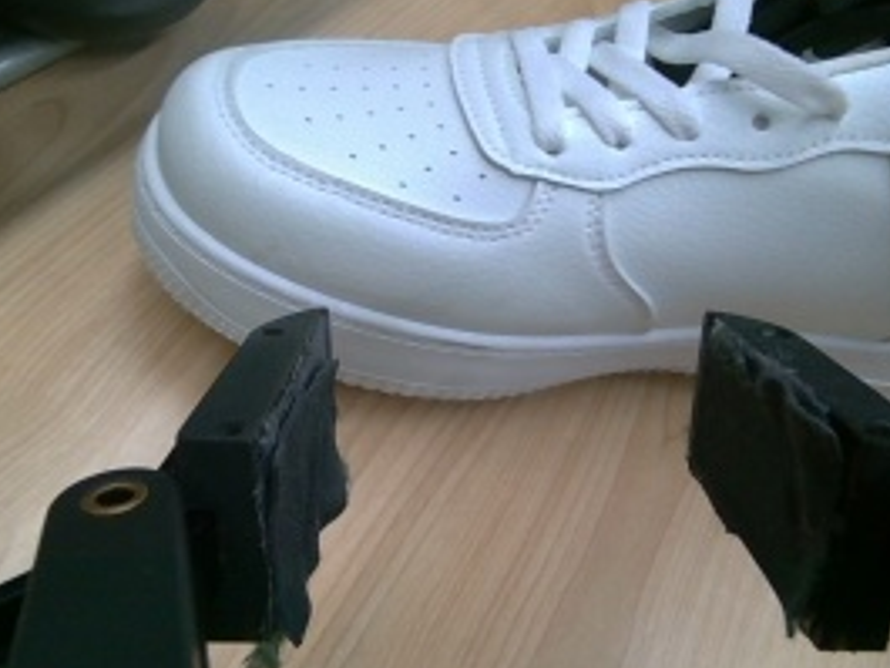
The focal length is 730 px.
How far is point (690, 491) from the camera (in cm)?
23.1
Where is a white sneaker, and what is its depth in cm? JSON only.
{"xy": [518, 199], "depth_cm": 17.0}
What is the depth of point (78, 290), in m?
0.201
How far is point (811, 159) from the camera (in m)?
0.167
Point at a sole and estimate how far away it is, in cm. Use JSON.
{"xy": [401, 357], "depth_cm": 18.9}
